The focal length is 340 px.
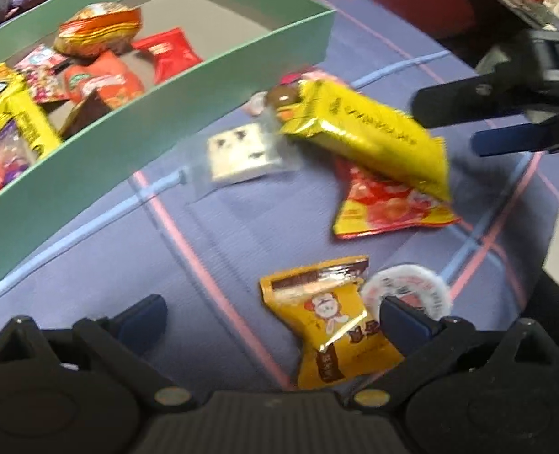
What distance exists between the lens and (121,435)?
0.045 metres

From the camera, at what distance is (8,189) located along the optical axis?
0.131 m

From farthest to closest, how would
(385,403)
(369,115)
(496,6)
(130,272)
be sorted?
(496,6) > (369,115) > (130,272) > (385,403)

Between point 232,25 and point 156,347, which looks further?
point 232,25

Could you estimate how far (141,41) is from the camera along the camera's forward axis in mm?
251

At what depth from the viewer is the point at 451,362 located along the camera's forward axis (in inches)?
2.83

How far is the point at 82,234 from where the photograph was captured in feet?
0.605

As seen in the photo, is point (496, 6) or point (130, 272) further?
point (496, 6)

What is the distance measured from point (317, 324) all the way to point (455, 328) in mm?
82

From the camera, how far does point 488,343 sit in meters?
0.078

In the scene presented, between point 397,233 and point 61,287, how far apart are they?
8.28 inches

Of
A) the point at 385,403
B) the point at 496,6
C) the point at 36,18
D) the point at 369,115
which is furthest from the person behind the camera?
the point at 496,6

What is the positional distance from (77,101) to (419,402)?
0.282m

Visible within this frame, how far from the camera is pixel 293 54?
0.250m

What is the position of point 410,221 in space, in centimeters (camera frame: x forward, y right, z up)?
(19.5, 7.9, 0.3)

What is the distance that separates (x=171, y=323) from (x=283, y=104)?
0.559 feet

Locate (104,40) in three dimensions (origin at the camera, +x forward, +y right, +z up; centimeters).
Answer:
(22.9, -14.8, 15.8)

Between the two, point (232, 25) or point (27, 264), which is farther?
point (232, 25)

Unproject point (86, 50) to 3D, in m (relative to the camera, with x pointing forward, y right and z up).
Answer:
(0.226, -0.164, 0.150)

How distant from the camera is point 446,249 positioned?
210 millimetres

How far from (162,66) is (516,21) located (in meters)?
1.043

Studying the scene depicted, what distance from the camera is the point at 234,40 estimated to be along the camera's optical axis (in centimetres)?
29.5

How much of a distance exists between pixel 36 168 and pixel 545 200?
0.394 meters
